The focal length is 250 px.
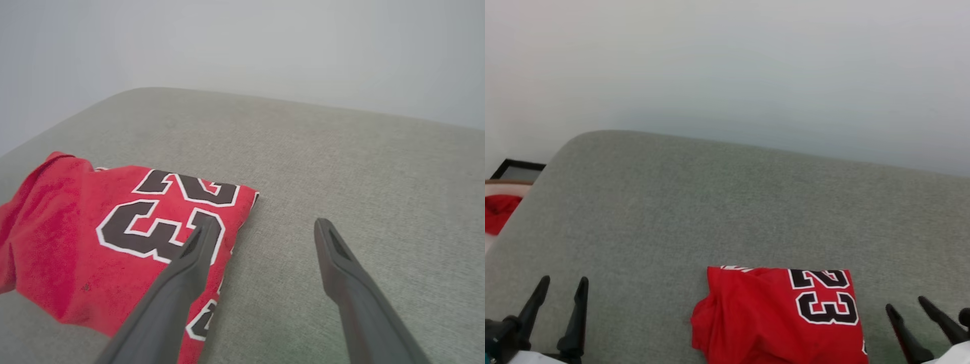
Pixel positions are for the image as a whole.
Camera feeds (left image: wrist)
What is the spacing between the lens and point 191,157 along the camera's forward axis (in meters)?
0.32

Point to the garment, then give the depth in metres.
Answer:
(106,237), 0.172 metres

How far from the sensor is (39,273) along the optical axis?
0.17m

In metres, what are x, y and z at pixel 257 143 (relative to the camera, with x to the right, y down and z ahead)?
(0.020, -0.048, 0.314)

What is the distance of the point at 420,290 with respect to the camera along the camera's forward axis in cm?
15.9

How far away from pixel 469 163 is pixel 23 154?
63.8cm

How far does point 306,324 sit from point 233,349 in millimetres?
50

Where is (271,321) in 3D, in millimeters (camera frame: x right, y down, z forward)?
(19, 94, 167)

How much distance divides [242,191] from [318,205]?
71 millimetres

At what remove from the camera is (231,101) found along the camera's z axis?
0.44 m

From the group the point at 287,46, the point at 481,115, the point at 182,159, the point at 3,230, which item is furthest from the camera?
the point at 287,46

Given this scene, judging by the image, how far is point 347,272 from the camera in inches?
2.95

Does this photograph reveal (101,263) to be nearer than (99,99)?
Yes

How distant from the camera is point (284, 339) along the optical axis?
0.517 ft

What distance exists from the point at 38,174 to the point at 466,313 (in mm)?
352

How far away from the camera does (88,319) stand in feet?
0.50

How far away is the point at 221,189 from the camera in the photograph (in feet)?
0.67

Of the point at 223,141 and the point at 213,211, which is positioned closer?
the point at 213,211
